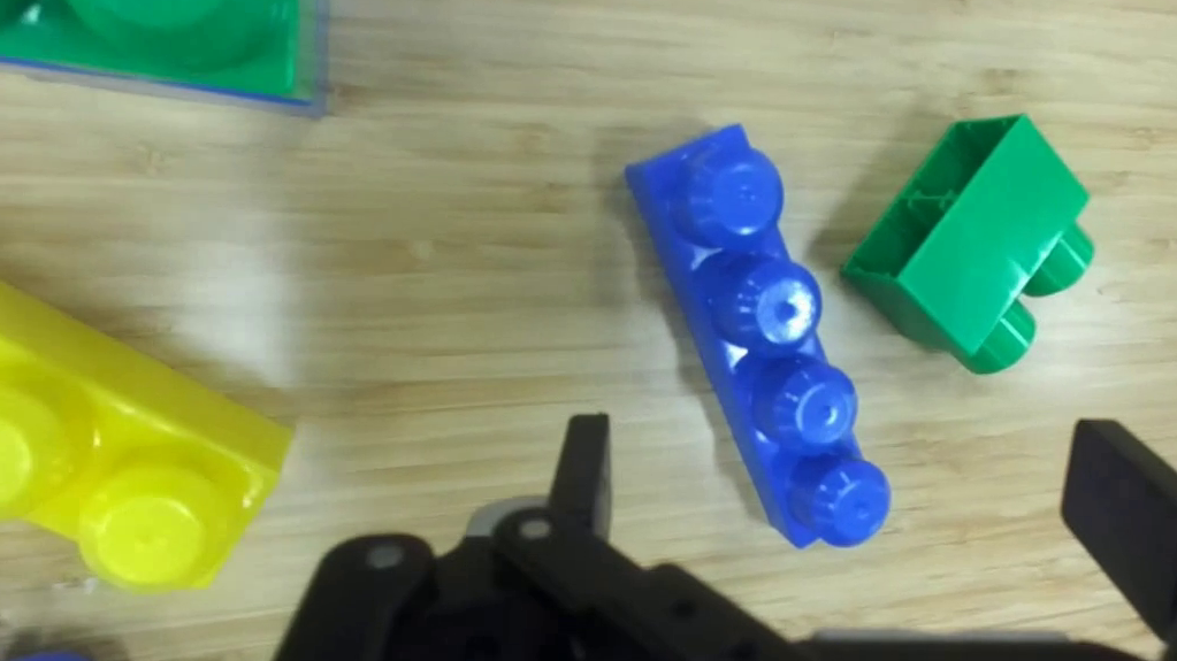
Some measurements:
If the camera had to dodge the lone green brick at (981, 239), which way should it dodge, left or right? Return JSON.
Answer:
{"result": "left"}
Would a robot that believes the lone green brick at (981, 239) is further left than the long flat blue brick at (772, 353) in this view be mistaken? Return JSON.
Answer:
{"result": "yes"}
